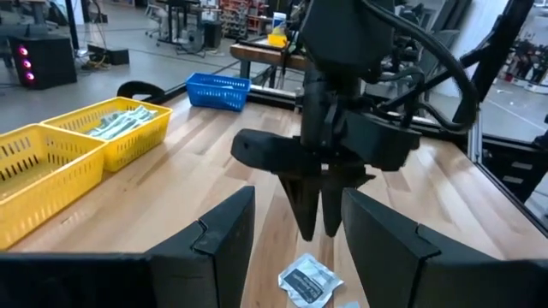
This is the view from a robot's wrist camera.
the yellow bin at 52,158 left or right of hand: left
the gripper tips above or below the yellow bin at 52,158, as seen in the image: below
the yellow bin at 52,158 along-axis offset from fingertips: 25.4 cm
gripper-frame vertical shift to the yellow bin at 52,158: down by 7.5 cm
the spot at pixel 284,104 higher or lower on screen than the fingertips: higher
